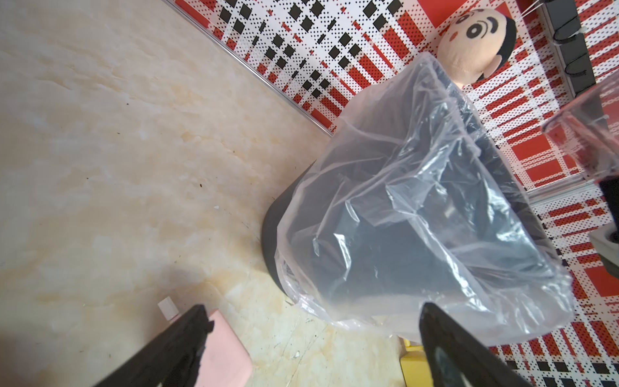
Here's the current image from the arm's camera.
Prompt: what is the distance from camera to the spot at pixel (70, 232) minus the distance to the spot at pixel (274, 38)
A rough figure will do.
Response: -273 mm

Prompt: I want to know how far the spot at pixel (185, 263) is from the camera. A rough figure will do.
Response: 266 mm

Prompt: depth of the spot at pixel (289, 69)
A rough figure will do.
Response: 538 mm

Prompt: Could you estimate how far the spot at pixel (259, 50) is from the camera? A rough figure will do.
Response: 510 mm

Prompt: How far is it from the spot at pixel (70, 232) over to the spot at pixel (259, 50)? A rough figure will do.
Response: 470 mm

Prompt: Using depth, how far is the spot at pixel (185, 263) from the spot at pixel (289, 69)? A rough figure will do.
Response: 465 mm

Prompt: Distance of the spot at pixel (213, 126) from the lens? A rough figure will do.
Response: 368 mm

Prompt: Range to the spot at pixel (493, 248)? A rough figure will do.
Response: 132 mm

